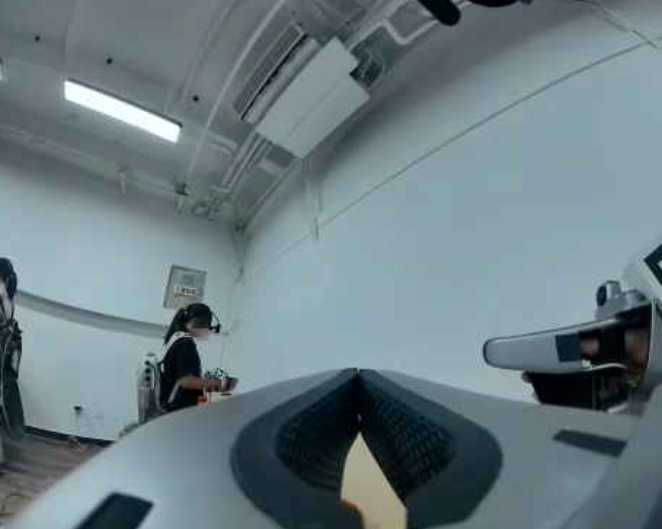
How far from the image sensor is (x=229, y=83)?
4.538 feet

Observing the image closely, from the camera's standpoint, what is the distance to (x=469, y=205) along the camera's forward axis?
0.93 metres

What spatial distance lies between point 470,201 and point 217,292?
9.965 ft

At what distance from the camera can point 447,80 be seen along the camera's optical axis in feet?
3.94

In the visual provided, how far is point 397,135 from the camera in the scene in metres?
1.44

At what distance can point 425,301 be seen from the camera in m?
0.99

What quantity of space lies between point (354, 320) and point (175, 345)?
118.7cm

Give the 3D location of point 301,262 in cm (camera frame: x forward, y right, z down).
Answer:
(192.3, -25.5, -1.9)

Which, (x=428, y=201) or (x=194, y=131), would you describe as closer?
(x=428, y=201)

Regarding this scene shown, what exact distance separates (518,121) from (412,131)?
71.4cm

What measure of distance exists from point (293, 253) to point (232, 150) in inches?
54.61

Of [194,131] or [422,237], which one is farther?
[194,131]

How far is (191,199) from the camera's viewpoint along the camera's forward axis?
276.3cm

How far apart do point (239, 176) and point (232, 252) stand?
116.3cm

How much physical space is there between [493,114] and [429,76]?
0.83m

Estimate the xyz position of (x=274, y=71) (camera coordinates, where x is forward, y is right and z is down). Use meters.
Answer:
(1.299, -0.454, -1.403)

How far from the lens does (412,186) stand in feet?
4.01

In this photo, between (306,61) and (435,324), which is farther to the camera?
(306,61)

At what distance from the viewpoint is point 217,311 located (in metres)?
2.80

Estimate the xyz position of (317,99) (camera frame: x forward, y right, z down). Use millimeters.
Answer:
(1492, -132, -1291)

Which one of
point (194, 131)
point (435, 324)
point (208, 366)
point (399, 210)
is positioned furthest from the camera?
point (208, 366)

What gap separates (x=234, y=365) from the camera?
2530mm

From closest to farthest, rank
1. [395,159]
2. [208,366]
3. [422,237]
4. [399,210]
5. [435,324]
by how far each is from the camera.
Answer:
[435,324] < [422,237] < [399,210] < [395,159] < [208,366]
